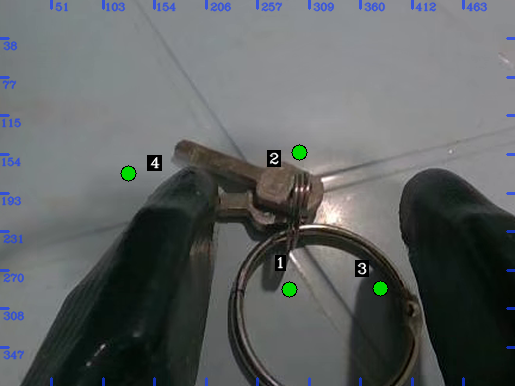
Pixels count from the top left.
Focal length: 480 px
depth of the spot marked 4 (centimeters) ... 12.9
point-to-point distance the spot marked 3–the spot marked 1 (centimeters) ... 2.2
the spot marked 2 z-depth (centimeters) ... 13.9
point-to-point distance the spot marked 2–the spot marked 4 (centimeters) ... 4.8
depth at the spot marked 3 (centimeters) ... 11.4
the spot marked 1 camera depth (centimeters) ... 11.2
